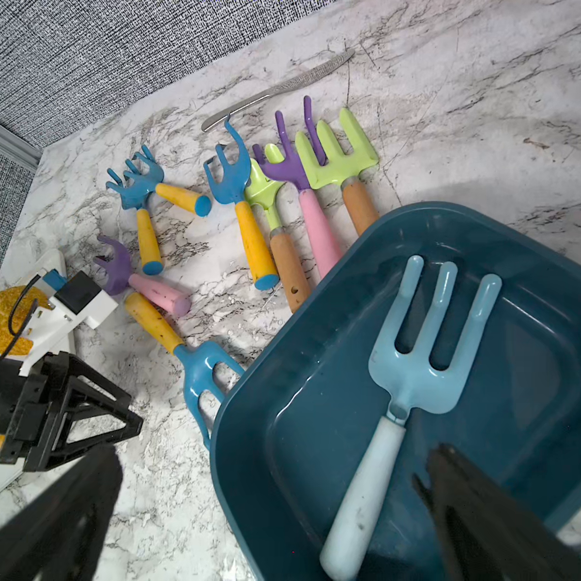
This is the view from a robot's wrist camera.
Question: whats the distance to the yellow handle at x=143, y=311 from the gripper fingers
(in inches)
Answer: 13.0

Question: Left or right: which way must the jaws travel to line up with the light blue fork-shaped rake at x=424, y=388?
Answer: right

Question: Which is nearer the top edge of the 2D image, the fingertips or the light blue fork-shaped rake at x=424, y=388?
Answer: the light blue fork-shaped rake at x=424, y=388

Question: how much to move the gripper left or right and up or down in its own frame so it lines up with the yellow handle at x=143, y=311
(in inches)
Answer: left 6.1, down 4.5

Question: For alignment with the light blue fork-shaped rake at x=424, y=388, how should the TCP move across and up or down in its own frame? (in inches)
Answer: right 4.3, down 3.2

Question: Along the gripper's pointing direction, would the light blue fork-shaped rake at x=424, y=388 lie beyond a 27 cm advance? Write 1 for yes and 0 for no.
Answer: 0

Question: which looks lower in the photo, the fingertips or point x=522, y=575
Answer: point x=522, y=575

